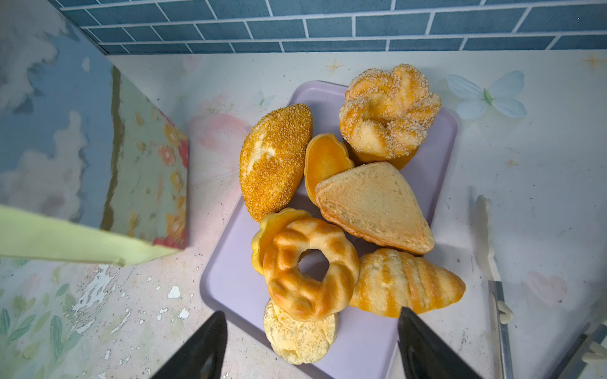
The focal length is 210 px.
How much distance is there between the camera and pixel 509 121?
1.013 ft

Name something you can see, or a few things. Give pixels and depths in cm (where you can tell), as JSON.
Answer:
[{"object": "croissant", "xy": [407, 281], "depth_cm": 22.1}, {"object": "lavender tray", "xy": [229, 295], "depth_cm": 30.6}, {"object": "seeded oval loaf", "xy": [274, 161], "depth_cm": 28.1}, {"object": "sugared twisted ring", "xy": [389, 111]}, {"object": "fake bread", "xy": [374, 206], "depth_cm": 25.6}]

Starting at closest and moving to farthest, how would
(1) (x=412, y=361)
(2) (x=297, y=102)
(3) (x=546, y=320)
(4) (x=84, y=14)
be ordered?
(1) (x=412, y=361), (3) (x=546, y=320), (2) (x=297, y=102), (4) (x=84, y=14)

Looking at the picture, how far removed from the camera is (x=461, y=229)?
278mm

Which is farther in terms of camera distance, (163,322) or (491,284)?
(163,322)

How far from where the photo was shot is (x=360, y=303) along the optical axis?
23.8 cm

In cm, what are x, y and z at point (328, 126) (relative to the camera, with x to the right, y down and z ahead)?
(3.3, -11.3, 35.9)

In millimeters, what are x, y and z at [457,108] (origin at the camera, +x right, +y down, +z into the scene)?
(229, -130, 330)

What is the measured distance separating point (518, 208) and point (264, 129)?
343 millimetres

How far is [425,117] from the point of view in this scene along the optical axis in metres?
0.25

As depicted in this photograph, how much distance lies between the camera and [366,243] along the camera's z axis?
0.943ft

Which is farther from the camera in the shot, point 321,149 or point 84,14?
point 84,14

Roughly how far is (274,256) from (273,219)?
0.164 ft

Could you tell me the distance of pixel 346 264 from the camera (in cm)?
23.2

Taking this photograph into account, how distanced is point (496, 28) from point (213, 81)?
0.51 m

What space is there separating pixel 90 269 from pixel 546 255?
0.68 metres

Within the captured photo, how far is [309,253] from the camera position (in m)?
0.30

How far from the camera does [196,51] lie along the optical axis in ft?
1.70
